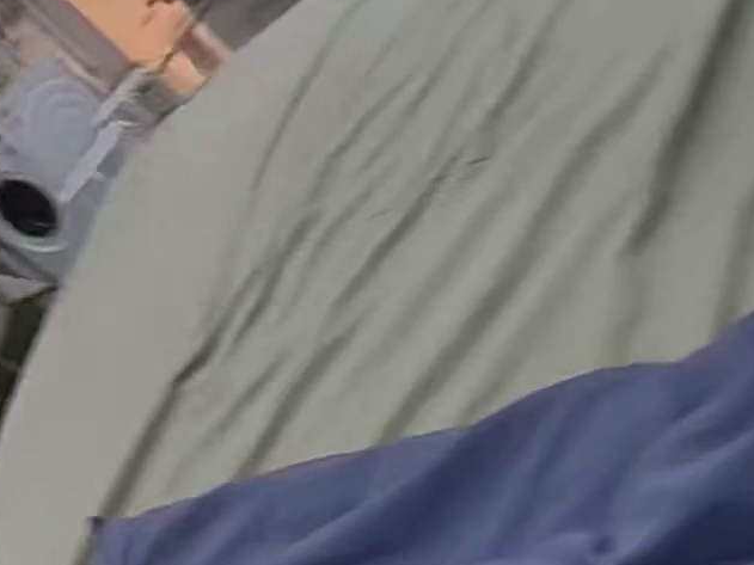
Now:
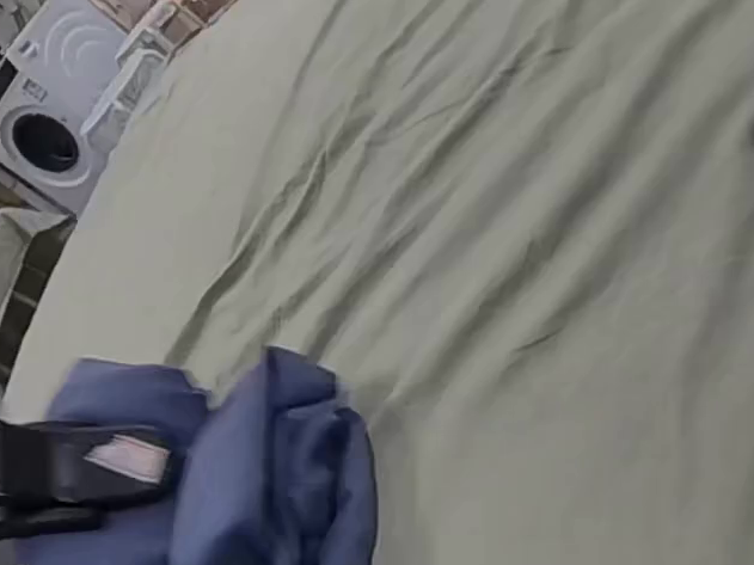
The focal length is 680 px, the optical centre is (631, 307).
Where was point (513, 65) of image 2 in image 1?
[442, 173]
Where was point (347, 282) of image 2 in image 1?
[297, 373]
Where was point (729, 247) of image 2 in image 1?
[606, 350]
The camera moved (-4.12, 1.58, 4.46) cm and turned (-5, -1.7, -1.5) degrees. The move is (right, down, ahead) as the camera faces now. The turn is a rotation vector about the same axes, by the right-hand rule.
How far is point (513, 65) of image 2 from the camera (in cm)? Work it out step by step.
Same point in image 1: (442, 173)
Lens distortion: too large to triangulate
Depth by eye ≈ 41.2 cm
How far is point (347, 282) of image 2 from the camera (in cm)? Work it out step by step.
Same point in image 1: (297, 373)
Lens distortion: too large to triangulate
Depth by eye ≈ 38.0 cm
